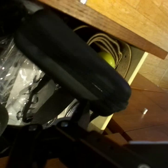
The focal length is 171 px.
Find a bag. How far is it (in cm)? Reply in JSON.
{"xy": [74, 60], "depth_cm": 14.0}
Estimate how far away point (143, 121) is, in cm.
50.5
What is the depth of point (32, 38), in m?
0.133
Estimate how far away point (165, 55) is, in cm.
30.0
